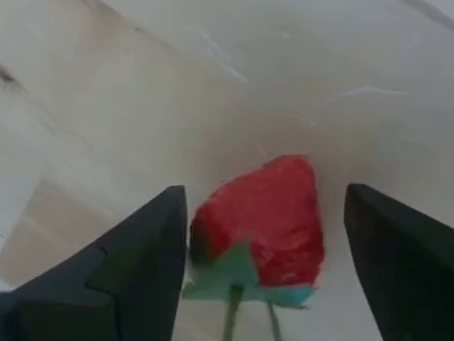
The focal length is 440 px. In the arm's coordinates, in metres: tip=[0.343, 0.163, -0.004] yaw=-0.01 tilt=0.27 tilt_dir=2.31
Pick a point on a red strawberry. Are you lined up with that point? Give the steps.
Red strawberry: at (258, 220)
Where the gripper would land: (267, 199)
Offset right in the picture ~ -0.001 m
Offset up in the picture ~ 0.002 m
Picture right, in the arm's axes = (cos(yaw), sin(yaw)) = (cos(-0.01), sin(-0.01)) = (1.000, -0.010)
Picture up, in the arm's axes = (-sin(yaw), cos(yaw)) = (0.010, 1.000)
Move = offset right * picture right + offset up * picture up = -0.001 * (1.000, -0.010) + 0.002 * (0.010, 1.000) = (-0.001, 0.002) m
New position = tip + move = (0.343, 0.163) + (-0.001, 0.002) = (0.342, 0.165) m
Length of the move = sqrt((-0.001)**2 + 0.002**2) = 0.002 m
Lined up (within 0.02 m)? 0.002 < 0.02, so yes
